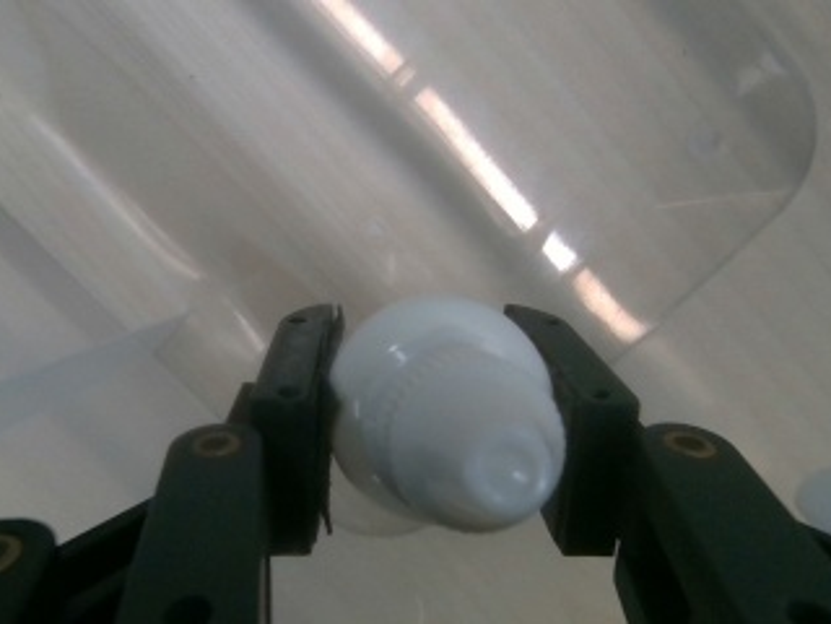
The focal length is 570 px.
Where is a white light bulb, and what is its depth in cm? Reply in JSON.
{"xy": [445, 419], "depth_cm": 6.8}
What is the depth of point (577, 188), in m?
0.153
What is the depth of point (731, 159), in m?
0.152
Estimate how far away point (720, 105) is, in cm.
15.0
